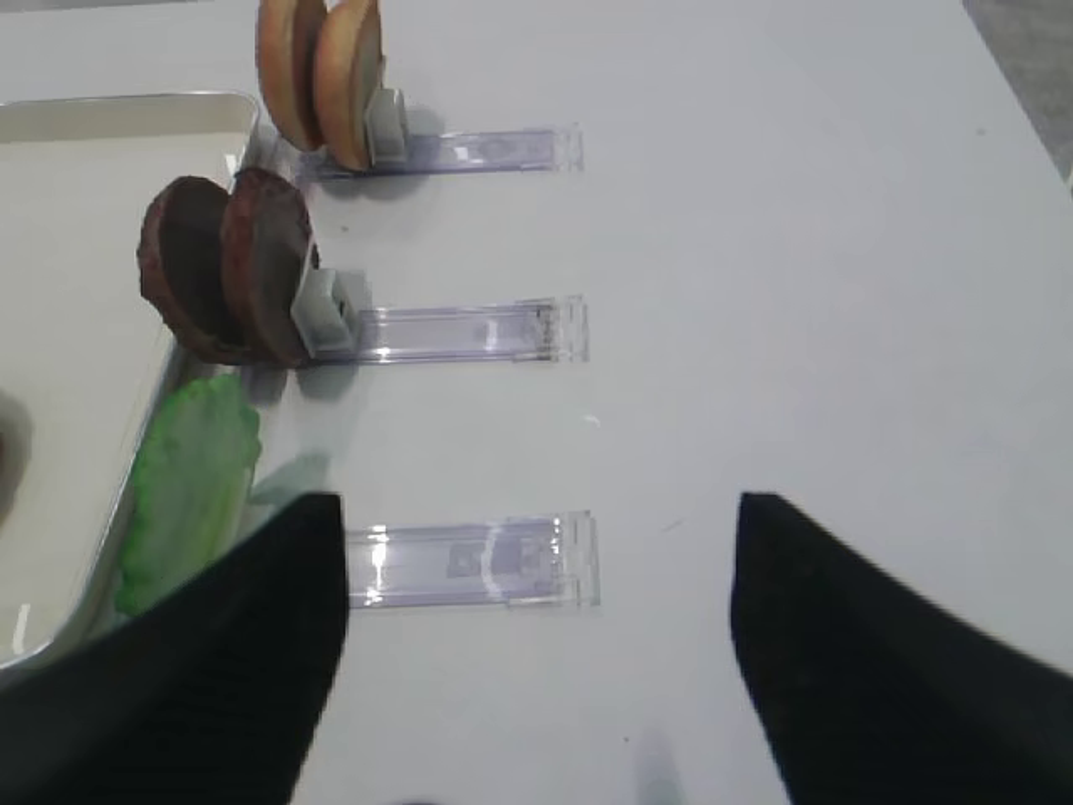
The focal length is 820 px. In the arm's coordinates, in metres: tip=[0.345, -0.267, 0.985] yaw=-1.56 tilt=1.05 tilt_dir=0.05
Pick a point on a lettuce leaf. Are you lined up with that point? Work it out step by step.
Lettuce leaf: pixel (193, 487)
Going straight down, the gripper lands: below the image
Offset right in the image ≈ -0.131 m
Offset up in the image ≈ 0.093 m
Image right, in the arm's axes = (cos(yaw), sin(yaw)) = (cos(-1.56), sin(-1.56)) = (0.011, -1.000)
Image up, in the arm's axes = (-sin(yaw), cos(yaw)) = (1.000, 0.011)
Move = offset right · image right + offset up · image up = -0.131 · (0.011, -1.000) + 0.093 · (1.000, 0.011) = (0.092, 0.132) m
New position = tip + move = (0.345, -0.267) + (0.092, 0.132) = (0.437, -0.135) m
Length of the move = √(0.092² + 0.132²) = 0.161 m
Lined up (within 0.02 m)? 0.161 ≥ 0.02, so no
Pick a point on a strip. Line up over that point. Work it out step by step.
Strip: pixel (471, 562)
Going straight down, the gripper lands: below the image
Offset right in the image ≈ -0.042 m
Offset up in the image ≈ 0.096 m
Image right, in the arm's axes = (cos(yaw), sin(yaw)) = (cos(-1.56), sin(-1.56)) = (0.011, -1.000)
Image up, in the arm's axes = (-sin(yaw), cos(yaw)) = (1.000, 0.011)
Move = offset right · image right + offset up · image up = -0.042 · (0.011, -1.000) + 0.096 · (1.000, 0.011) = (0.096, 0.043) m
New position = tip + move = (0.345, -0.267) + (0.096, 0.043) = (0.441, -0.224) m
Length of the move = √(0.096² + 0.043²) = 0.105 m
Lined up already (within 0.02 m)? 0.105 ≥ 0.02, so no
